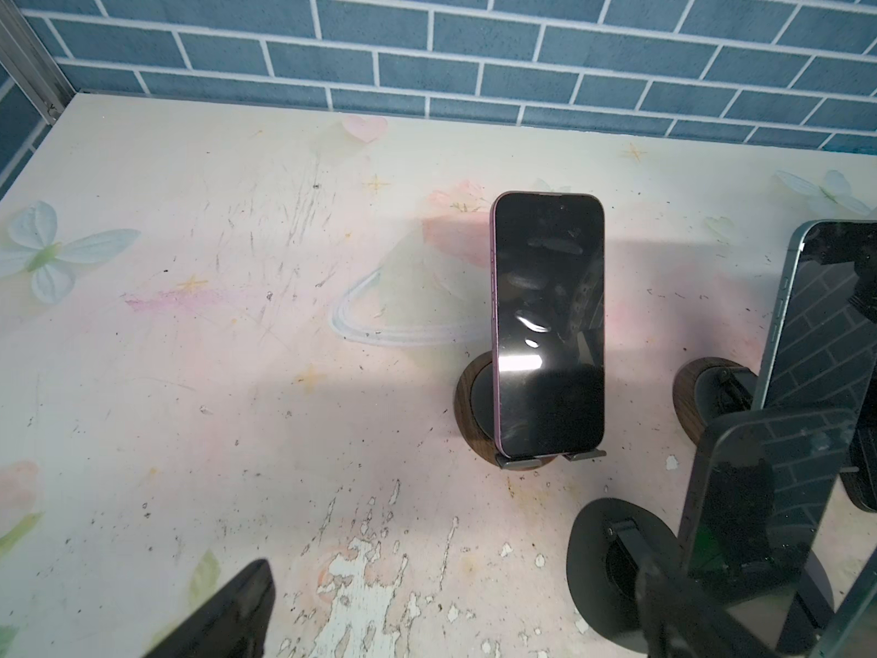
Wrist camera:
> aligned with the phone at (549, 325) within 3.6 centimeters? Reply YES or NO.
NO.
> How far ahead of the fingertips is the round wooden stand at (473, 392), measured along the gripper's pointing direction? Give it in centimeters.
18.4 centimeters.
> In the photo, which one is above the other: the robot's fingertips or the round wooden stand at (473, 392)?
The round wooden stand at (473, 392).
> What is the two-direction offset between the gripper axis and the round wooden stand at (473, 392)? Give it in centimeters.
1.9 centimeters right / 6.3 centimeters down.
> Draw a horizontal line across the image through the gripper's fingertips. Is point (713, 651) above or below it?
Below.
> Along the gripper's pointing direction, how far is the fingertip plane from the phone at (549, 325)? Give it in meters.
0.145 meters.
